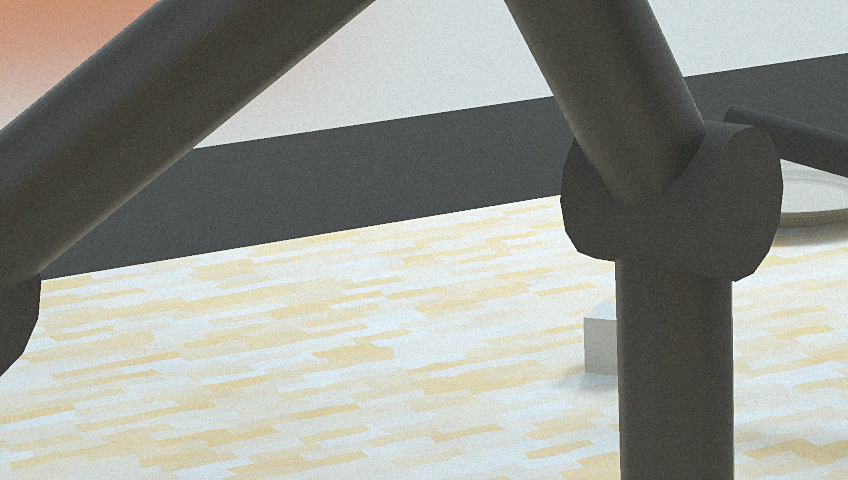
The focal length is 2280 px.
Give the depth of the surface at column 330, row 200 relative to the camera. Round it. -> Around 5.2 meters
What's the depth of the surface at column 246, row 371 in this frame? Round it. -> Around 1.3 meters
Estimate depth: the surface at column 639, row 339. Round it. -> Around 0.9 meters
Camera distance of the surface at column 607, row 340? Round it. -> Around 1.3 meters
